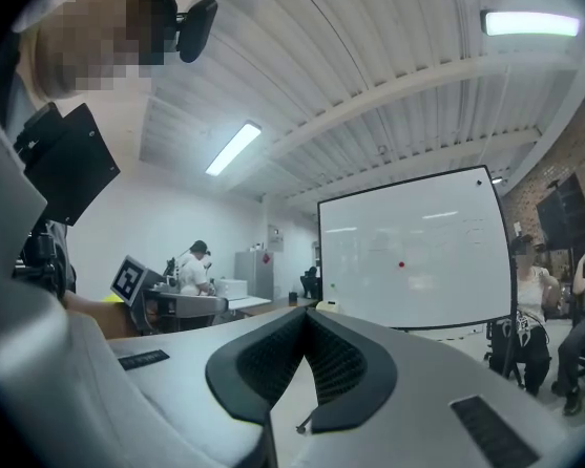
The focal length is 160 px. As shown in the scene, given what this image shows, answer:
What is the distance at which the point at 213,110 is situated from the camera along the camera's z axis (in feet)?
5.59

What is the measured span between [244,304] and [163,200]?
7.746 feet

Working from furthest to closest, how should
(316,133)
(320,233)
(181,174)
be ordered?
(181,174) → (316,133) → (320,233)

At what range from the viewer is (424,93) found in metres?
1.18

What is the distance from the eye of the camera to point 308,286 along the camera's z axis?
4131mm

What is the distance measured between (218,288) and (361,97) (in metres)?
3.46

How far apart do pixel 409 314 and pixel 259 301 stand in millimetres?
2031

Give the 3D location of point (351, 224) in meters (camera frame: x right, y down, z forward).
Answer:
(0.441, -0.073, 1.145)

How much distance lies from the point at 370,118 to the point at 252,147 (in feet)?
6.36

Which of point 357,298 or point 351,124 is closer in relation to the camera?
point 357,298

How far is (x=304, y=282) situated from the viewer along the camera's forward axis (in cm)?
420.2

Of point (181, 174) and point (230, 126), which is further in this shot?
point (181, 174)

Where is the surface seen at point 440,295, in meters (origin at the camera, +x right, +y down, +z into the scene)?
(0.879, 0.390, 0.705)

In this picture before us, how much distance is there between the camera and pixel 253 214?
13.327 ft

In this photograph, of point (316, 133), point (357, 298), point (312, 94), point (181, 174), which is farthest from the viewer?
point (181, 174)

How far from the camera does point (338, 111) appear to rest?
5.269 ft

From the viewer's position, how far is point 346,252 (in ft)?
3.72

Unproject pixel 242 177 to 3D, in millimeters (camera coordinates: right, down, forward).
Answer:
(-1040, -1133, 3080)

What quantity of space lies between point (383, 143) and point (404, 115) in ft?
2.08

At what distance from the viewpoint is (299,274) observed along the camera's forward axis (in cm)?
465.4

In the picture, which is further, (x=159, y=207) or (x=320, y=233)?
(x=159, y=207)

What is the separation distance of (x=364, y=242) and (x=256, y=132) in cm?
165.3

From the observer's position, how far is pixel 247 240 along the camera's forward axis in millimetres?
3772
